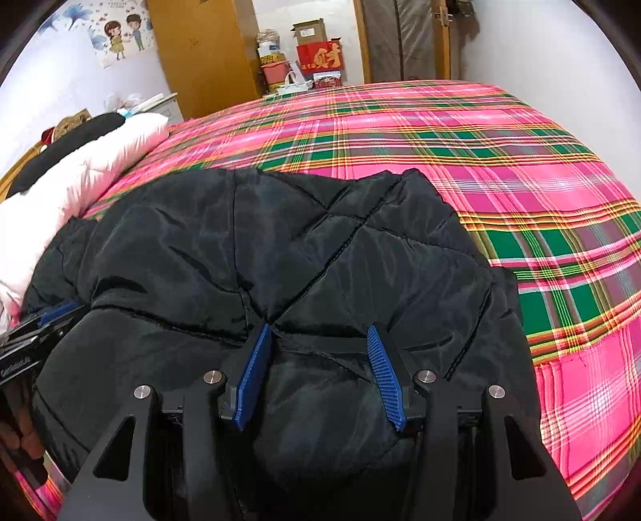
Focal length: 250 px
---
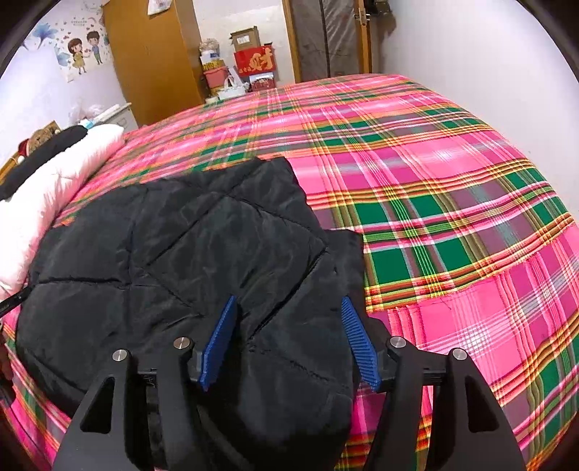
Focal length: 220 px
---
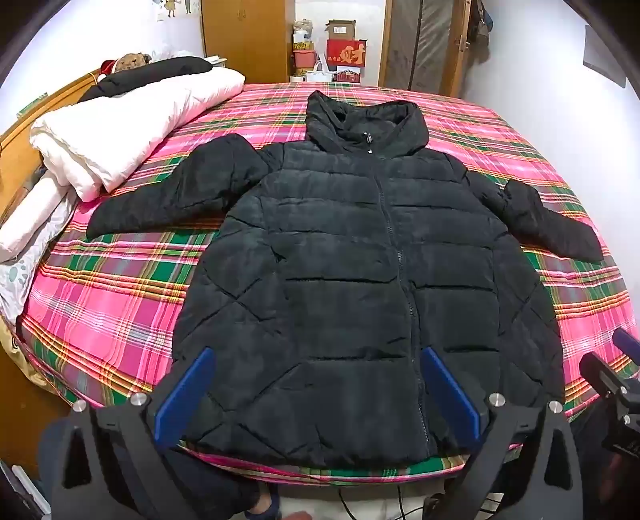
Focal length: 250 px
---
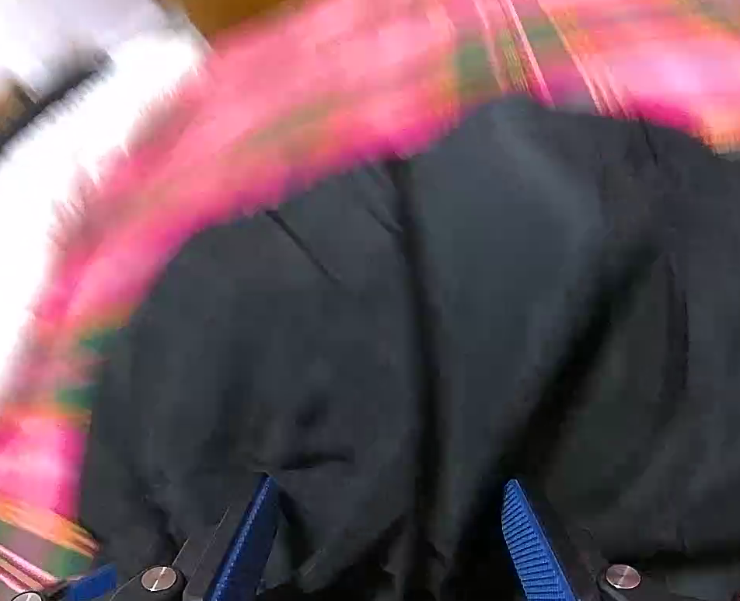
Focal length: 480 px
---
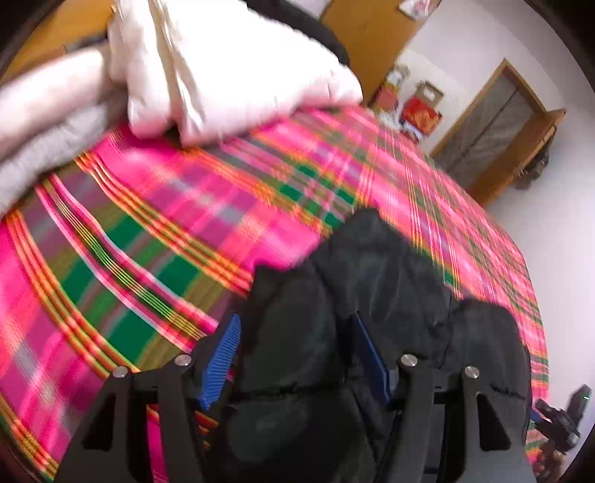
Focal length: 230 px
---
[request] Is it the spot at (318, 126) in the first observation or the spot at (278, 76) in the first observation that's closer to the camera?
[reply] The spot at (318, 126) in the first observation is in front.
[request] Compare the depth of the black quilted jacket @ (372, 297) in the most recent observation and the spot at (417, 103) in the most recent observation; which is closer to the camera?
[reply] The black quilted jacket @ (372, 297) in the most recent observation is closest.
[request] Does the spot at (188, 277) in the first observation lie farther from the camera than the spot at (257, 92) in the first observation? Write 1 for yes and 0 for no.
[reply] 0
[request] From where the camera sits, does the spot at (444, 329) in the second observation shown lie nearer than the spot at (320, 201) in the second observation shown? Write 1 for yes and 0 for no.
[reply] 1
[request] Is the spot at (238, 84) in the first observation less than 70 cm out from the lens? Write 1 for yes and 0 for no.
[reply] 0
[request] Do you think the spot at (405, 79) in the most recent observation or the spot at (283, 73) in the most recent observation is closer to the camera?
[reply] The spot at (283, 73) in the most recent observation, by the look of it.
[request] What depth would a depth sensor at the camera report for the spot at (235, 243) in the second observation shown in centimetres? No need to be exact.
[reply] I'd say 15 cm.
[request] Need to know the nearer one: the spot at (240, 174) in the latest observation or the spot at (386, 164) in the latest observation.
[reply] That would be the spot at (240, 174) in the latest observation.
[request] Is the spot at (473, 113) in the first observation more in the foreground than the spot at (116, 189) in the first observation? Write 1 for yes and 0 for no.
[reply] 1
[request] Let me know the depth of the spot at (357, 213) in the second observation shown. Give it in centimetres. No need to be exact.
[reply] Its depth is about 26 cm.
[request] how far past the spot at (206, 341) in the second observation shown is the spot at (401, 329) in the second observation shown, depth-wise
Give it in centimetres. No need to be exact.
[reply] My estimate is 9 cm.
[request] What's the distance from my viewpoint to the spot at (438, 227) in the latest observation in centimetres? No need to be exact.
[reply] Estimated at 49 cm.
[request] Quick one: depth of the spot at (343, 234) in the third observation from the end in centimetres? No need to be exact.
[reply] Somewhere near 31 cm.
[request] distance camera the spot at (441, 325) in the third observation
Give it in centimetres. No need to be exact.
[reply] Roughly 24 cm.
